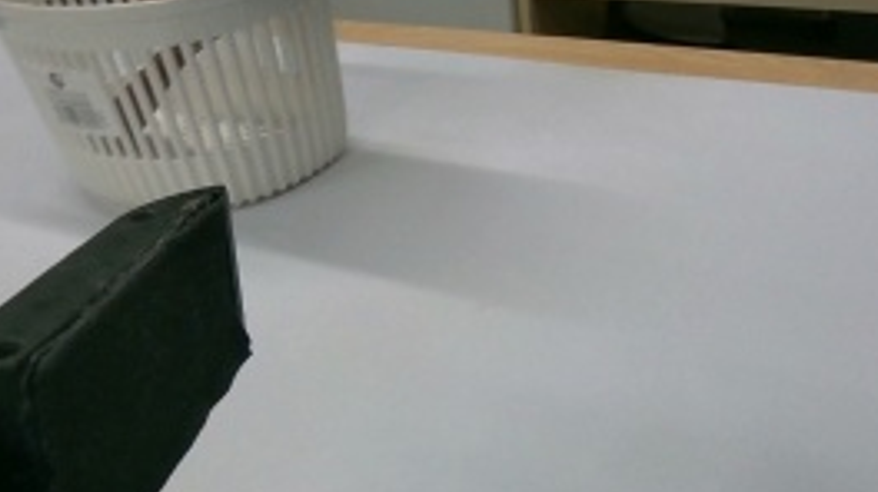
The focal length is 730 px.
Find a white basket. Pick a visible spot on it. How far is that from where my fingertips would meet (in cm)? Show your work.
Where the fingertips would meet: pixel (570, 207), depth: about 11.2 cm
White basket: pixel (184, 88), depth: about 29.7 cm
Ahead = object depth - fingertip depth = 29.7 - 11.2 = 18.5 cm
Right of the fingertips: about -14.5 cm
Down from the fingertips: about -3.9 cm
Straight-line distance = sqrt(ahead^2 + right^2 + down^2) = sqrt(18.5^2 + (-14.5)^2 + (-3.9)^2) = 23.8 cm
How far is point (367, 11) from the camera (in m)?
1.74
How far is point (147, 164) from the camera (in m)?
0.31
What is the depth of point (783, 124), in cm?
36.2
